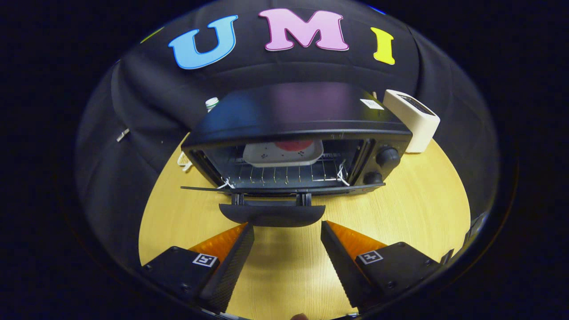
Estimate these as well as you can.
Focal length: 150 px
The point at (291, 162) has a depth from the camera of 254 mm.
The distance between the camera and the point at (352, 265) comes out to 64 mm.
The camera is separated from the point at (258, 63) by 473 mm.
The segment joining the point at (258, 63) and the point at (205, 74) has a length of 257 mm.
